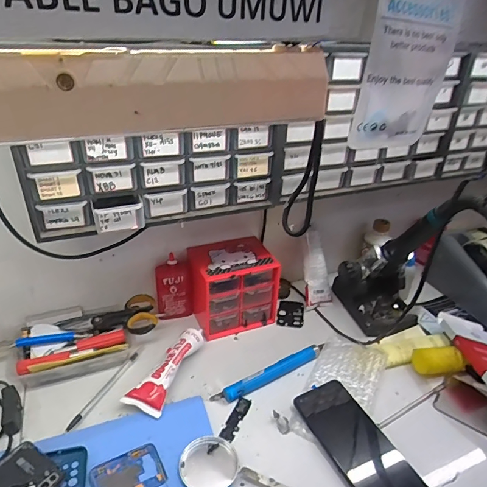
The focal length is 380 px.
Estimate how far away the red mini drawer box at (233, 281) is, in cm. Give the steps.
Edge pixels: (233, 239), (233, 334)
Physical size across the view ≈ 16.0 cm
Size in pixels = 334 − 239 = 95 px
Distance from the camera = focal length × physical size / size in pixels = 380 × 16.0 / 95 = 64.0 cm
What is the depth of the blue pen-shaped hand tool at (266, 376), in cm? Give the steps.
Edge pixels: (211, 400), (324, 344)
Physical size across the view ≈ 18.1 cm
Size in pixels = √((324 − 211)² + (400 − 344)²) = 126 px
Distance from the camera = focal length × physical size / size in pixels = 380 × 18.1 / 126 = 54.6 cm
